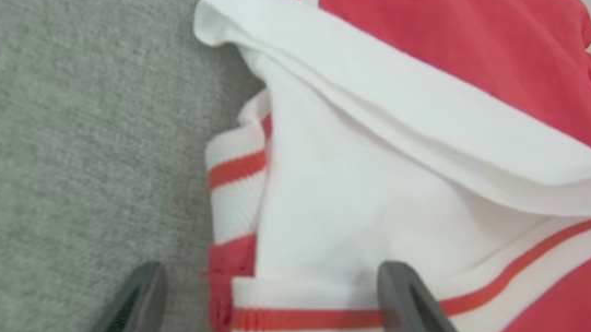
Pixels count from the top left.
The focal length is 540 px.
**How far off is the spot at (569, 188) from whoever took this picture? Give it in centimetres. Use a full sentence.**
From the viewpoint of this photo, the spot at (569, 188) is 12.9 cm away.

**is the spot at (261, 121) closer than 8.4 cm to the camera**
Nope.

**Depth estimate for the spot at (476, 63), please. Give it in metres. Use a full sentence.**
The spot at (476, 63) lies at roughly 0.177 m from the camera.

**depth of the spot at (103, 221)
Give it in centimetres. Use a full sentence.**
Looking through the camera, the spot at (103, 221) is about 8.9 cm away.

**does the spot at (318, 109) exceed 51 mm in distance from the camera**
Yep.

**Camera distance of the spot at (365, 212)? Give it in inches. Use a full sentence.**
The distance from the camera to the spot at (365, 212) is 4.4 in.

